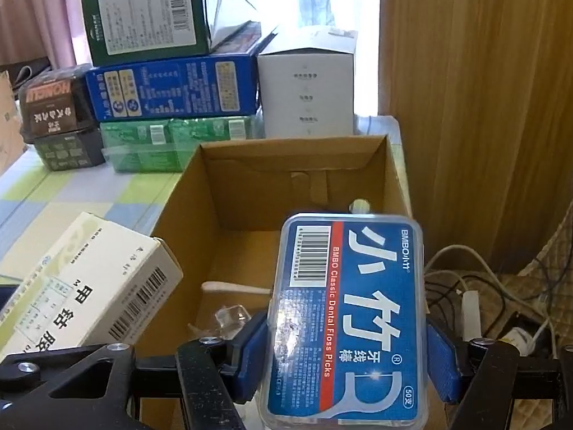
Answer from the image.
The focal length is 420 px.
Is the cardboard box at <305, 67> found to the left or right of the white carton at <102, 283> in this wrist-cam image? Right.
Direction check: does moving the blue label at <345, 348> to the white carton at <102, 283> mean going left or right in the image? Left.
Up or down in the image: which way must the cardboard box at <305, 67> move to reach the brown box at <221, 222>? Down.
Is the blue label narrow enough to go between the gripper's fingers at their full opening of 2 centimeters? No.
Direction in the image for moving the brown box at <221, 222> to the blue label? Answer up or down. Down.
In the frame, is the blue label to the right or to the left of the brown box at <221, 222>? Right.
